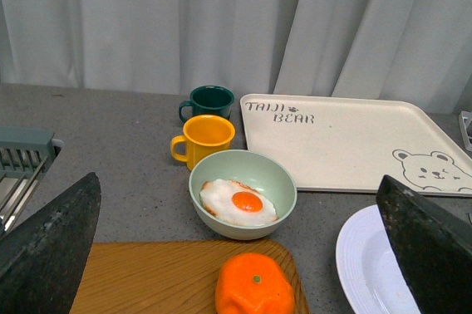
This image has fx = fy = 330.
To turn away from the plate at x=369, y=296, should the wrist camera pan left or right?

left

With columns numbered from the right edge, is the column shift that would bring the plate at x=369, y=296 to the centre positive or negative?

positive

